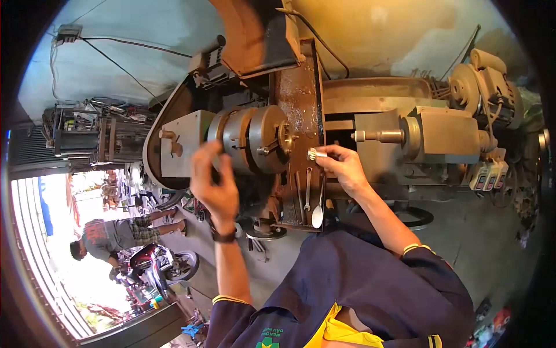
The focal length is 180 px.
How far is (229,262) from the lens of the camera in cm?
32.2

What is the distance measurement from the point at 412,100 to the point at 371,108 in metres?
0.140

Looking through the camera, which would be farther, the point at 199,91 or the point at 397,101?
the point at 199,91

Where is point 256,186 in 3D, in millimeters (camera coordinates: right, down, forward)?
(-81, 40, 621)

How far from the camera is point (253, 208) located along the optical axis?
635mm

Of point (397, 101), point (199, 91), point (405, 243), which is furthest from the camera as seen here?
point (199, 91)

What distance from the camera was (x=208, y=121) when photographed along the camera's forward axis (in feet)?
1.252

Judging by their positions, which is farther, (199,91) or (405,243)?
(199,91)

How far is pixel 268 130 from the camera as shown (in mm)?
347

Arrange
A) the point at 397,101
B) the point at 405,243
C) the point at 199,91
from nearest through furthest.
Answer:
the point at 405,243 → the point at 397,101 → the point at 199,91

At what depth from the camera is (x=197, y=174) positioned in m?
0.254

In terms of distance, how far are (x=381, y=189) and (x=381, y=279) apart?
0.322m

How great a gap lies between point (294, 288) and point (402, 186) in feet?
1.343

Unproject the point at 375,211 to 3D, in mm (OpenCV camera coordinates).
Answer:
(191, 71, 316)

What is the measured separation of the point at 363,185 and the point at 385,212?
0.075 meters

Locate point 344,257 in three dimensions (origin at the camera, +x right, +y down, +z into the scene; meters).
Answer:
(0.139, 0.176, 0.335)

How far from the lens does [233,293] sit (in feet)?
1.057

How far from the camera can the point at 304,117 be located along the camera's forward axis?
54.2 centimetres

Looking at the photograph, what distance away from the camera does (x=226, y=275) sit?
0.324 metres

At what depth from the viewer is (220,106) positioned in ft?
2.243

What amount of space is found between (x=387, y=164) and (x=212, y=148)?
0.457 meters

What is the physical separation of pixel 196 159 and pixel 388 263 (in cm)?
38.9
